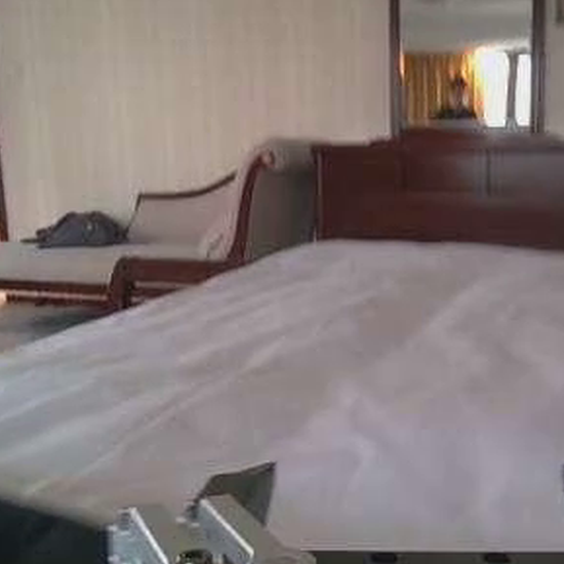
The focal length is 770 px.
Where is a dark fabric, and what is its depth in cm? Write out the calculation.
Location: (92, 227)
Opposite edges: (37, 231), (121, 227)
Span in pixels = sqrt((121 - 37)**2 + (231 - 227)**2) = 84 px
Physical span ~ 44.5 cm
Depth = focal length * physical span / span in pixels = 770 * 44.5 / 84 = 407.9 cm
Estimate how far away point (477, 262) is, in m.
1.417
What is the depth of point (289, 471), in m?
0.547
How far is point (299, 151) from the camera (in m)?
3.212
